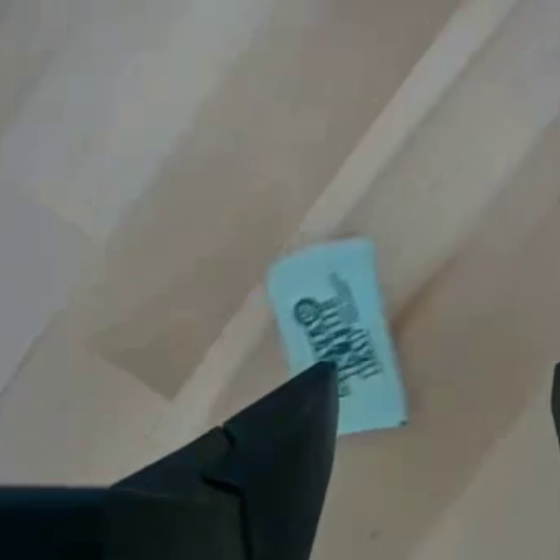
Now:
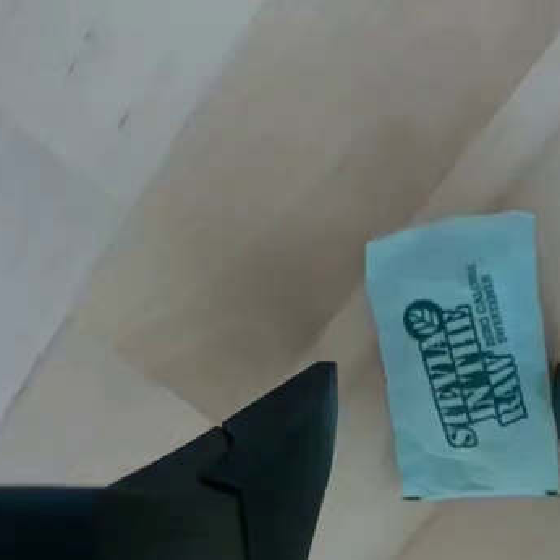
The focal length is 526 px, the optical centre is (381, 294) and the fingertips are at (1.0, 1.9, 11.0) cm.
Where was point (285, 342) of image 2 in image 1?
[207, 330]
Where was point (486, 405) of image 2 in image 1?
[351, 365]
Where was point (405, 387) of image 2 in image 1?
[301, 359]
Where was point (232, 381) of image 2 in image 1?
[173, 361]
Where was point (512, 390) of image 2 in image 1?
[368, 353]
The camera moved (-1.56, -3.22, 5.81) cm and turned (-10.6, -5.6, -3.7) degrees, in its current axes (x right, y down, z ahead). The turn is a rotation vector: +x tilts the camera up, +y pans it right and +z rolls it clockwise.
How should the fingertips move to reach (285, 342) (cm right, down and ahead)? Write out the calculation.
Match in image 1: (207, 330)
Lens distortion: small
With the camera's turn undone = (207, 330) rotated by (10.6, 5.6, 3.7) degrees = (263, 223)
Shift in y = 223 - 342 = -119 px
Pixels from centre = 223 - 294 = -71 px
Depth = (focal length · move down - pixels from centre · move ahead) / shift = (526 · (-3.22) - (-71) · 5.81) / (-119) = (-1693.72 - (-412.51)) / (-119) = -1281.21 / (-119) = 10.8 cm
Right of the camera = (x - centre x) · depth / focal length = (285 - 381) · 10.8 / 526 = -2.0 cm
Down from the camera = (y - centre y) · depth / focal length = (342 - 294) · 10.8 / 526 = 1.0 cm
From the fingertips = (right, down, depth) - fingertips = (-2.0, 1.0, 10.8) - (1.0, 1.9, 11.0) = (-3.0, -0.9, -0.2) cm
Is that point where the fingertips would close? maybe
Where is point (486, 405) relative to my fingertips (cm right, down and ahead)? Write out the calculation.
Match in image 1: (351, 365)
Lens distortion: small
With the camera's turn undone = (351, 365) rotated by (10.6, 5.6, 3.7) degrees = (401, 267)
Shift in y = 267 - 405 = -138 px
Pixels from centre = 267 - 294 = -27 px
Depth = (focal length · move down - pixels from centre · move ahead) / shift = (526 · (-3.22) - (-27) · 5.81) / (-138) = (-1693.72 - (-156.87)) / (-138) = -1536.85 / (-138) = 11.1 cm
Right of the camera = (x - centre x) · depth / focal length = (486 - 381) · 11.1 / 526 = 2.2 cm
Down from the camera = (y - centre y) · depth / focal length = (405 - 294) · 11.1 / 526 = 2.3 cm
From the fingertips = (right, down, depth) - fingertips = (2.2, 2.3, 11.1) - (1.0, 1.9, 11.0) = (1.2, 0.4, 0.1) cm
Is that point where the fingertips would close? yes
